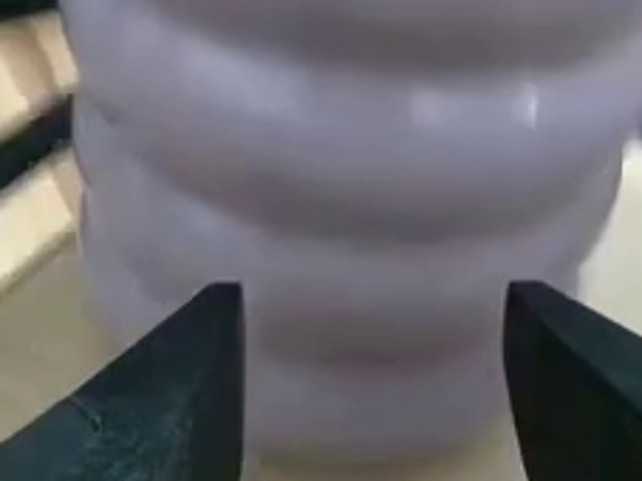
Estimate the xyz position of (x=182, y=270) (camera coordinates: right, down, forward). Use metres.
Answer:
(-0.019, 0.004, 0.123)

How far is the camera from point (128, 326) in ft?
0.49

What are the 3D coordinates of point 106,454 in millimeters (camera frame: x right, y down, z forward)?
(-15, 15, 66)

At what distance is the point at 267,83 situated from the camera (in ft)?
0.33

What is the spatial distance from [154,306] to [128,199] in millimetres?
19

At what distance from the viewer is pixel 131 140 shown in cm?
11.6

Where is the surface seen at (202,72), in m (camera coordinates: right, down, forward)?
(-0.013, -0.019, 0.101)

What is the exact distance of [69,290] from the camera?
0.576 feet

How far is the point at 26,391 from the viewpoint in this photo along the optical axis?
0.523 ft

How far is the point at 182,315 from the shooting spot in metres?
0.10

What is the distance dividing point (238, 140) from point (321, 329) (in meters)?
0.03

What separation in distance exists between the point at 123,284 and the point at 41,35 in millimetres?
392

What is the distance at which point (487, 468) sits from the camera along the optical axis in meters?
0.16

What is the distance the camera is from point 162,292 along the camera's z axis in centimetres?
13.0

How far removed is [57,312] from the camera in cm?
17.2
